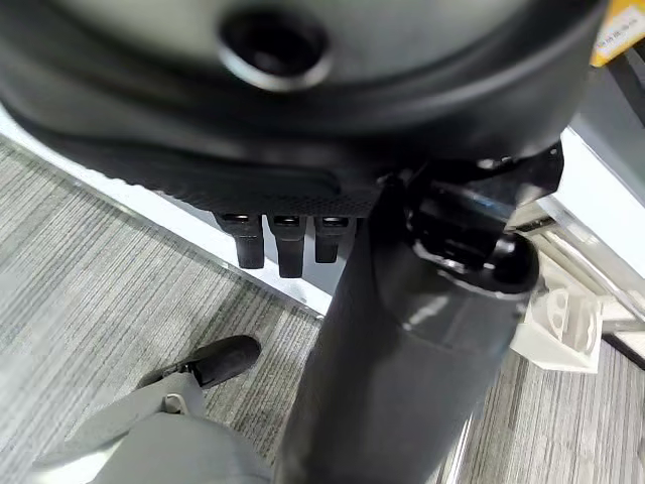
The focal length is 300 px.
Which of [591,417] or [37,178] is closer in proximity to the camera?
[37,178]

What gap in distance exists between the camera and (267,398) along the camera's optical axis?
2.053 ft

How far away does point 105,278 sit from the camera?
1.869 feet

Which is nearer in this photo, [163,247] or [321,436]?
[321,436]

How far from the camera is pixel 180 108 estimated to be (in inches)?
1.96

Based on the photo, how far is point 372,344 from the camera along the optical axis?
0.210 feet

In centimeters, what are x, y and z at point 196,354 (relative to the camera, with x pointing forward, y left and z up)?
(54.2, 25.1, -17.9)

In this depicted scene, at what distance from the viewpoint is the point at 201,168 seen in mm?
60

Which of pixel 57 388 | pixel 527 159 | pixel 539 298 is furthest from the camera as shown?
pixel 539 298

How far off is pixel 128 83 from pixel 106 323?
66.2 centimetres

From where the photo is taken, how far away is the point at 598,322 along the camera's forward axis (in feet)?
2.516

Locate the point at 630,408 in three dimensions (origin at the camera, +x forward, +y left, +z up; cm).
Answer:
(101.8, -98.8, -52.5)

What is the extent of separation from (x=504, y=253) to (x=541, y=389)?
1054 mm

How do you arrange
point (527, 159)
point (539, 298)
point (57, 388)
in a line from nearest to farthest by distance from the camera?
point (527, 159) < point (57, 388) < point (539, 298)

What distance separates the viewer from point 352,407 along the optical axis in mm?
70

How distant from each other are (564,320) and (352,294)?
0.891m

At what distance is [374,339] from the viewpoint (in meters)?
0.064

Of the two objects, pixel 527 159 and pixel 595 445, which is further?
pixel 595 445

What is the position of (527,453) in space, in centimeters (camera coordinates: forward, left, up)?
(81.8, -50.9, -53.6)

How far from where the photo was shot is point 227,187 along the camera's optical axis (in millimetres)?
69

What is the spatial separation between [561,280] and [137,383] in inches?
38.16

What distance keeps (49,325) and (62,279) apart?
3.17 inches
